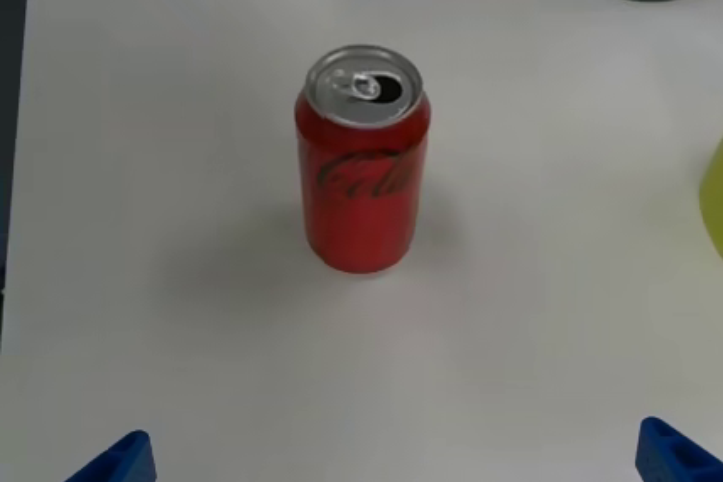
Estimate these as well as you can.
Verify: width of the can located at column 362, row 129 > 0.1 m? nope
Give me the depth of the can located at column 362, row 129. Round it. 0.30 m
